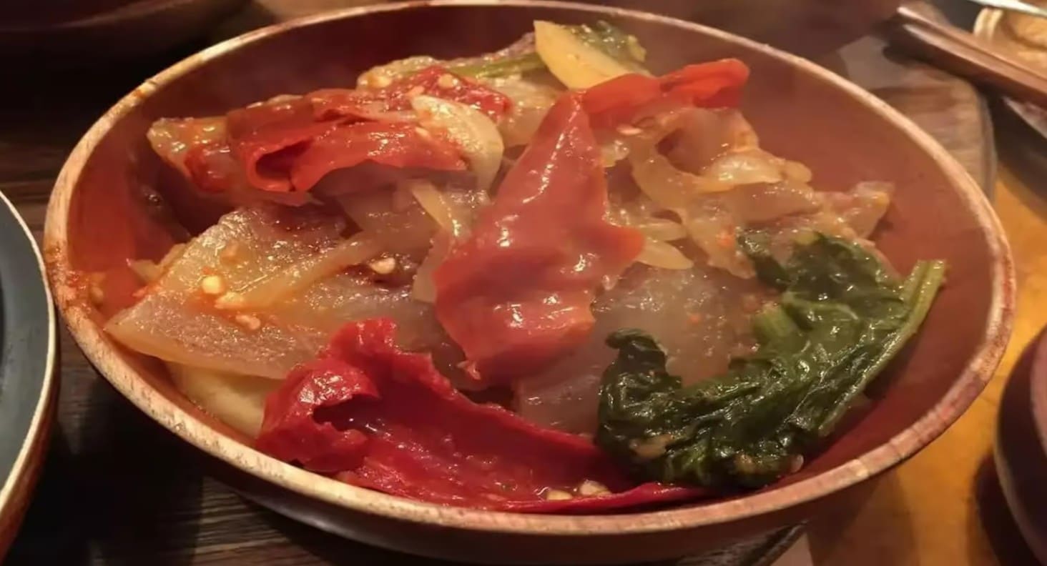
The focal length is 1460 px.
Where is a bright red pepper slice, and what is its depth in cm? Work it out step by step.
Pixel: (431, 435)
Edge pixels: (274, 391), (701, 492)
Span in pixels = √((701 − 274)² + (492 − 391)²) = 439 px
Actual span ≈ 7.5 cm
Distance from the camera = focal length × actual span / span in pixels = 1460 × 7.5 / 439 = 24.9 cm
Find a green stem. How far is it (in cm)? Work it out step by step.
Pixel: (893, 344)
Edge pixels: (826, 434), (941, 263)
Span in pixels = √((941 − 826)² + (434 − 263)²) = 206 px
Actual span ≈ 3.9 cm
Distance from the camera = focal length × actual span / span in pixels = 1460 × 3.9 / 206 = 27.6 cm
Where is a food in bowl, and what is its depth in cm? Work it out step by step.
Pixel: (520, 279)
Edge pixels: (144, 261), (929, 304)
Span in pixels = √((929 − 144)² + (304 − 261)²) = 786 px
Actual span ≈ 14.2 cm
Distance from the camera = focal length × actual span / span in pixels = 1460 × 14.2 / 786 = 26.4 cm
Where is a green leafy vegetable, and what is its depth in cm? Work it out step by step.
Pixel: (769, 381)
Edge pixels: (621, 459), (941, 261)
Span in pixels = √((941 − 621)² + (459 − 261)²) = 376 px
Actual span ≈ 6.6 cm
Distance from the camera = focal length × actual span / span in pixels = 1460 × 6.6 / 376 = 25.6 cm
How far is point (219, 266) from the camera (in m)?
0.264
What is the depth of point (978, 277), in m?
0.271
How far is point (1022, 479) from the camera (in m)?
0.284
